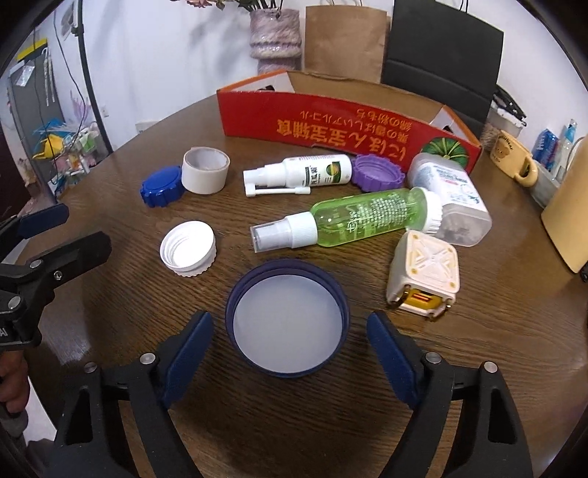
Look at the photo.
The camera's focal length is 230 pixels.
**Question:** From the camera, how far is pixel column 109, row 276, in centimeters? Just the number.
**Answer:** 14.3

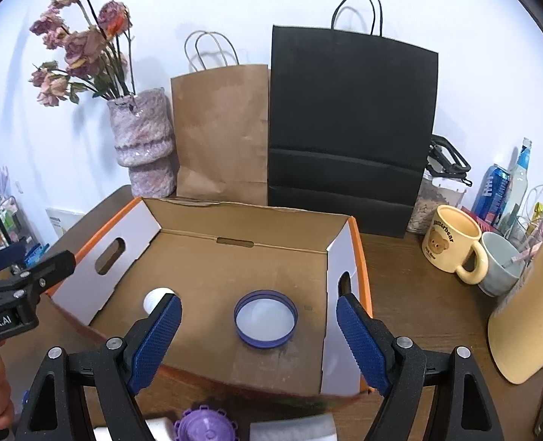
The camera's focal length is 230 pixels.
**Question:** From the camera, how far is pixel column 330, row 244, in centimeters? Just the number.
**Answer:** 32.4

